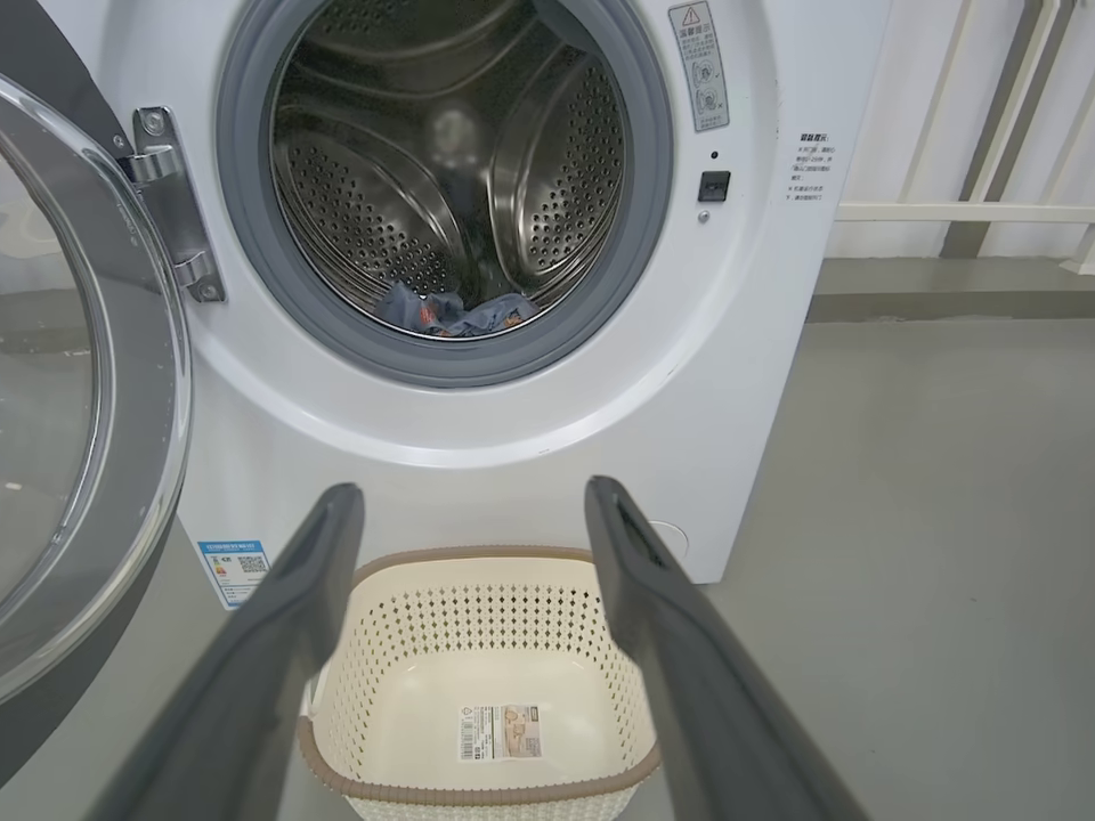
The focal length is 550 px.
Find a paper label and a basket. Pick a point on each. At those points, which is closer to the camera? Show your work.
Paper label: at (499, 731), depth ~ 51.2 cm
Basket: at (473, 640), depth ~ 57.7 cm
Depths: 51.2 < 57.7
Closer: paper label
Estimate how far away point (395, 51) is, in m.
0.611
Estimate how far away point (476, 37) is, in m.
0.587
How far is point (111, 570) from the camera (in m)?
0.254
